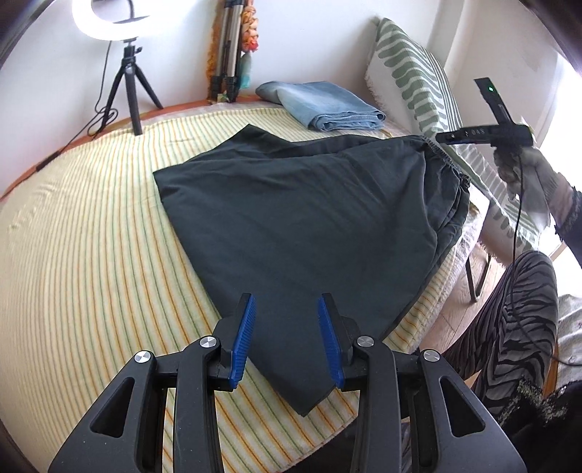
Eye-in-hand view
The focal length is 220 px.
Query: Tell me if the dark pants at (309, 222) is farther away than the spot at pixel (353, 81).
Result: Nope.
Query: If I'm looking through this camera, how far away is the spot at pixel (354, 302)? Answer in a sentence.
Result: The distance between the camera and the spot at pixel (354, 302) comes out to 0.179m.
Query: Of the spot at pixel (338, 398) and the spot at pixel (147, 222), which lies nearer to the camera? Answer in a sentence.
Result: In the depth comparison of the spot at pixel (338, 398) and the spot at pixel (147, 222), the closer one is the spot at pixel (338, 398).
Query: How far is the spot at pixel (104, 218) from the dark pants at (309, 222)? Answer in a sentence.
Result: distance from the spot at pixel (104, 218) to the dark pants at (309, 222) is roughly 0.234m
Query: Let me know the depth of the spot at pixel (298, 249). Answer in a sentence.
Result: The depth of the spot at pixel (298, 249) is 0.211m.
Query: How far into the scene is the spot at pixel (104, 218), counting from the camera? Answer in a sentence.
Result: Looking through the camera, the spot at pixel (104, 218) is about 0.187m away.
